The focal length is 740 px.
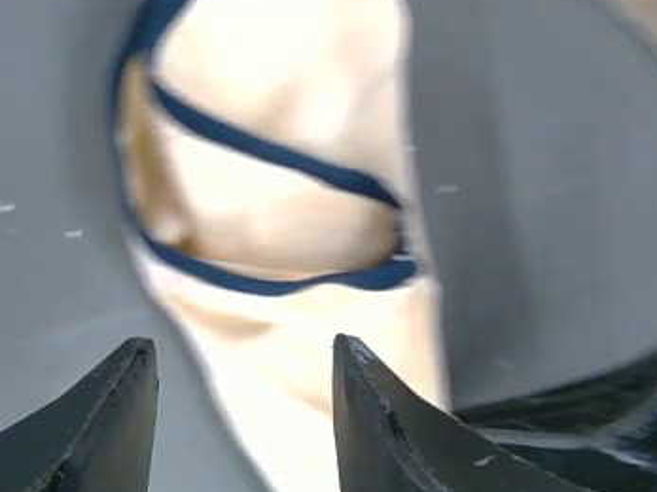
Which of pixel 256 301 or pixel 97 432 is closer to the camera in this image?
pixel 97 432

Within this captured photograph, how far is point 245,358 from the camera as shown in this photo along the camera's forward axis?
0.736ft

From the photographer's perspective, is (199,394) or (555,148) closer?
(199,394)

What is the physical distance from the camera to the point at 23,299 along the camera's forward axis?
0.696ft

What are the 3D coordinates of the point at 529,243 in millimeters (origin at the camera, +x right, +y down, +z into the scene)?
(73, -1, 283)

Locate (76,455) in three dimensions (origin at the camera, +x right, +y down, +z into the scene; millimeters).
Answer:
(-30, 25, 84)

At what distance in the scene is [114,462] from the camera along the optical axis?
99 mm

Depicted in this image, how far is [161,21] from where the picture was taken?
19.7 cm

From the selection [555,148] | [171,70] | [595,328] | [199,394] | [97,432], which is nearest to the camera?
[97,432]

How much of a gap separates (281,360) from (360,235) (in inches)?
1.78

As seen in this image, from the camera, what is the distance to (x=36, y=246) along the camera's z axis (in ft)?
0.69

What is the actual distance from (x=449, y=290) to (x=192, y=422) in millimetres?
103

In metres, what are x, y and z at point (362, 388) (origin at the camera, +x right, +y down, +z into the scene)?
(0.005, 0.022, 0.114)

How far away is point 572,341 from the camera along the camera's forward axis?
0.977 feet

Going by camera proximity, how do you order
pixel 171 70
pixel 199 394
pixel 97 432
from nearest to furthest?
pixel 97 432 < pixel 171 70 < pixel 199 394

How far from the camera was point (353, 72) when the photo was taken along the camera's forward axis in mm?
224

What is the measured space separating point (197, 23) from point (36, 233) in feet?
0.25

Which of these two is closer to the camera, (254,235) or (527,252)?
(254,235)

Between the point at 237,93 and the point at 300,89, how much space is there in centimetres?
1.9

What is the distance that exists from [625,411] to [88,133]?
16.9cm

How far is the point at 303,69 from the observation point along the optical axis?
8.62 inches

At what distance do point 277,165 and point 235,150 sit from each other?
0.044ft

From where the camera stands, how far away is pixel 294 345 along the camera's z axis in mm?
224
